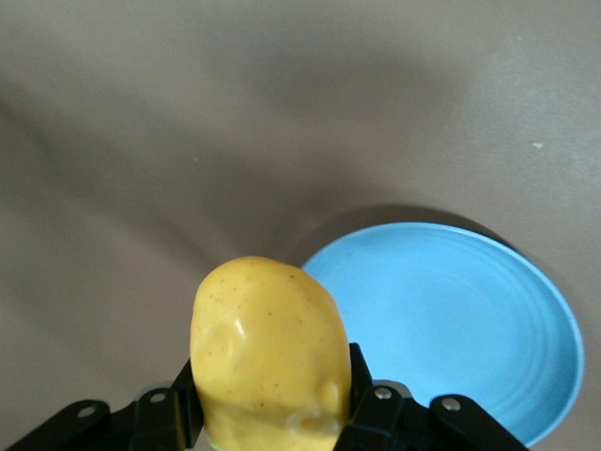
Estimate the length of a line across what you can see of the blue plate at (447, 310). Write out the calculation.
True span ≈ 18.2 cm
Edges: (306, 262), (582, 371)
Apparent span = √((582 - 306)² + (371 - 262)²) = 297 px
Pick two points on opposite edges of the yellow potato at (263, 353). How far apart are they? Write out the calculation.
True span ≈ 5.4 cm
Edges: (191, 353), (348, 353)
Apparent span = 348 - 191 = 157 px
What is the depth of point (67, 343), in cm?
41.0
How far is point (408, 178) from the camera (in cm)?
23.5
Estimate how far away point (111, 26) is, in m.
0.268
